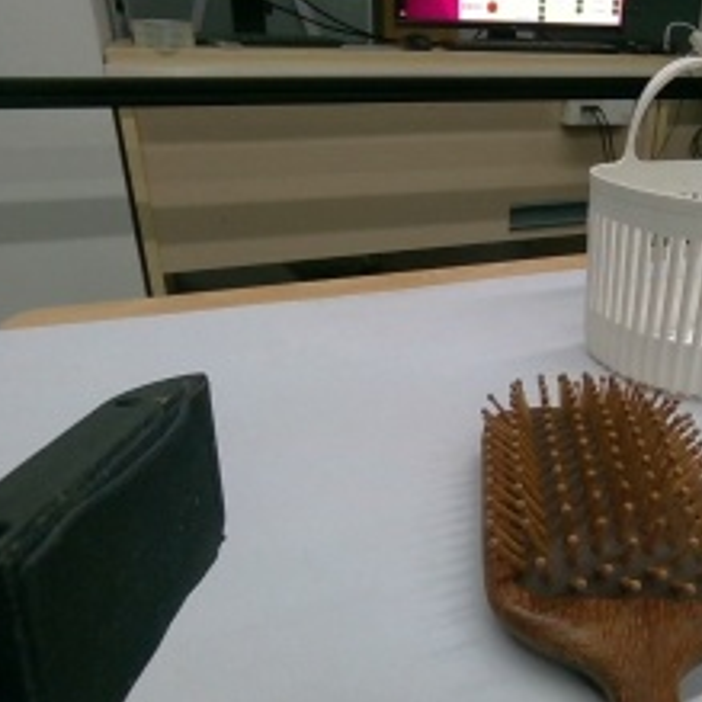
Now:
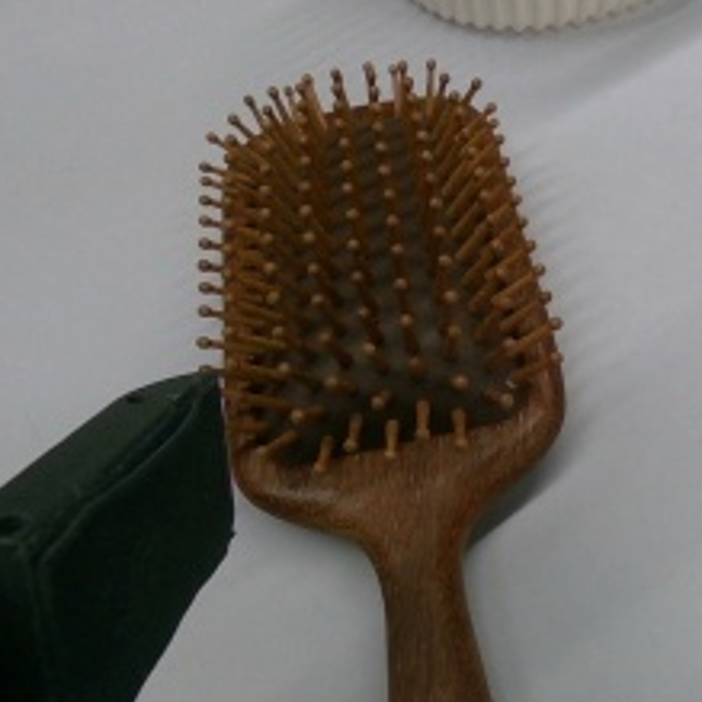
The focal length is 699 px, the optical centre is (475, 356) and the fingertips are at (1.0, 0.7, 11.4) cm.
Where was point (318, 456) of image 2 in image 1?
[562, 593]
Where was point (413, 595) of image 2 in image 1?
[645, 699]
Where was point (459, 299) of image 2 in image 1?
[667, 523]
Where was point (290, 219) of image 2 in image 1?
[543, 453]
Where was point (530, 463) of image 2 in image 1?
out of view
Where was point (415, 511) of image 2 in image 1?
[643, 642]
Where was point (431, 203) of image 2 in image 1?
[643, 458]
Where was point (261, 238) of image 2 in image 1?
[514, 467]
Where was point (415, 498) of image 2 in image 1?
[642, 634]
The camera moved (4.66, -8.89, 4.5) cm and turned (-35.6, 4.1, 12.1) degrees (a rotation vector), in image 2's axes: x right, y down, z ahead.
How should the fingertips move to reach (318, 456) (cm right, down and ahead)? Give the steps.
Match in image 1: (562, 593)
Lens distortion: small
Corrected for the turn = (562, 593) rotated by (35.6, -4.1, -12.1) degrees = (510, 129)
Parallax in y = 129 - 456 = -327 px
Pixels from centre = 129 - 356 = -227 px
Depth = (focal length * move down - pixels from centre * move ahead) / parallax = (699 * (-8.89) - (-227) * 4.5) / (-327) = (-6214.11 - (-1021.5)) / (-327) = -5192.61 / (-327) = 15.9 cm
Right of the camera = (x - centre x) * depth / focal length = (318 - 475) * 15.9 / 699 = -3.6 cm
Down from the camera = (y - centre y) * depth / focal length = (456 - 356) * 15.9 / 699 = 2.3 cm
From the fingertips = (right, down, depth) - fingertips = (-3.6, 2.3, 15.9) - (1.0, 0.7, 11.4) = (-4.6, 1.6, 4.5) cm
Between the fingers? no
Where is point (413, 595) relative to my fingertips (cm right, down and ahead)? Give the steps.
Match in image 1: (645, 699)
Lens distortion: small
Corrected for the turn = (645, 699) rotated by (35.6, -4.1, -12.1) degrees = (598, 207)
Parallax in y = 207 - 595 = -388 px
Pixels from centre = 207 - 356 = -149 px
Depth = (focal length * move down - pixels from centre * move ahead) / parallax = (699 * (-8.89) - (-149) * 4.5) / (-388) = (-6214.11 - (-670.5)) / (-388) = -5543.61 / (-388) = 14.3 cm
Right of the camera = (x - centre x) * depth / focal length = (413 - 475) * 14.3 / 699 = -1.3 cm
Down from the camera = (y - centre y) * depth / focal length = (595 - 356) * 14.3 / 699 = 4.9 cm
From the fingertips = (right, down, depth) - fingertips = (-1.3, 4.9, 14.3) - (1.0, 0.7, 11.4) = (-2.3, 4.2, 2.9) cm
Between the fingers? no
